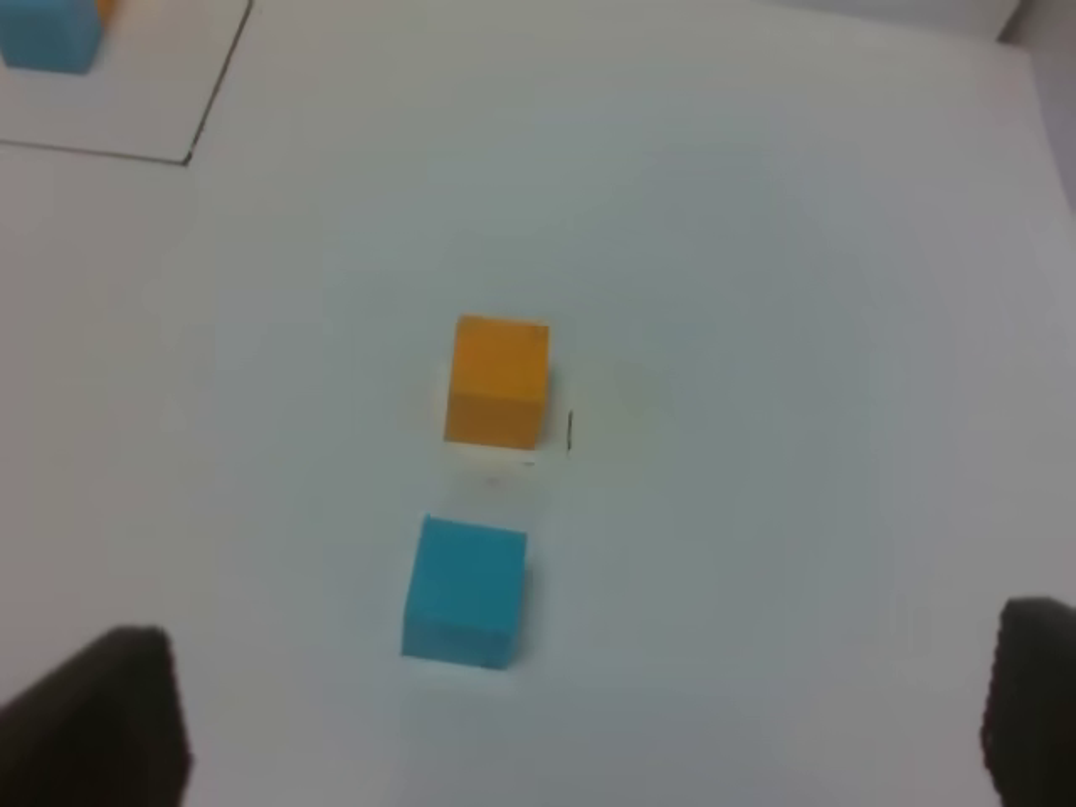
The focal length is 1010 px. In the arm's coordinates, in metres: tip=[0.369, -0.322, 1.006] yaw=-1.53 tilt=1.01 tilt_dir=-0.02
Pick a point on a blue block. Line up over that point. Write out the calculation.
Blue block: at (464, 597)
Where the gripper would land: below the picture
Error right in the picture ≈ -0.008 m
Error up in the picture ≈ 0.112 m
Picture right, in the arm's axes = (cos(yaw), sin(yaw)) = (cos(-1.53), sin(-1.53)) = (0.041, -0.999)
Picture up, in the arm's axes = (-sin(yaw), cos(yaw)) = (0.999, 0.041)
Move = error right · picture right + error up · picture up = -0.008 · (0.041, -0.999) + 0.112 · (0.999, 0.041) = (0.112, 0.013) m
New position = tip + move = (0.369, -0.322) + (0.112, 0.013) = (0.481, -0.309) m
Length of the move = √(0.112² + 0.013²) = 0.113 m
Already lined up (within 0.02 m)? 0.113 ≥ 0.02, so no
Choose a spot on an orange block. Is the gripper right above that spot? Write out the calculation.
Orange block: at (498, 390)
Where the gripper would land: below the picture
Error right in the picture ≈ 0.002 m
Error up in the picture ≈ 0.200 m
Picture right, in the arm's axes = (cos(yaw), sin(yaw)) = (cos(-1.53), sin(-1.53)) = (0.041, -0.999)
Picture up, in the arm's axes = (-sin(yaw), cos(yaw)) = (0.999, 0.041)
Move = error right · picture right + error up · picture up = 0.002 · (0.041, -0.999) + 0.200 · (0.999, 0.041) = (0.200, 0.006) m
New position = tip + move = (0.369, -0.322) + (0.200, 0.006) = (0.569, -0.316) m
Length of the move = √(0.200² + 0.006²) = 0.200 m
Lined up (within 0.02 m)? 0.200 ≥ 0.02, so no
